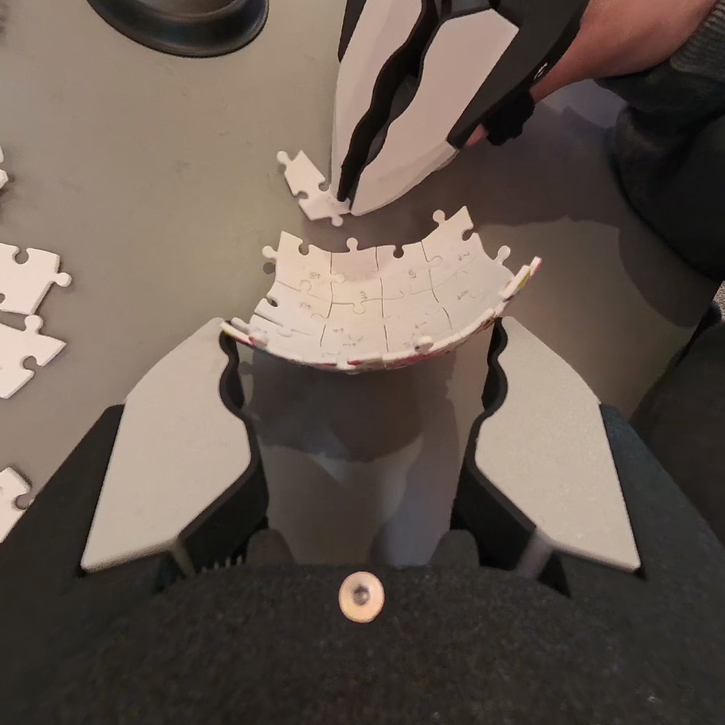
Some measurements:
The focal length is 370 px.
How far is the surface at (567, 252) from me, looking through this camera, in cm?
22 cm

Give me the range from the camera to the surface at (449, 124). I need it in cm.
14 cm

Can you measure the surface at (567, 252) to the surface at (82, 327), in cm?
26 cm

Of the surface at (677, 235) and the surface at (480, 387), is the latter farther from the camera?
no

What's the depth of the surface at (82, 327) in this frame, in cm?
15 cm

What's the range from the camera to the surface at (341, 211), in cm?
19 cm

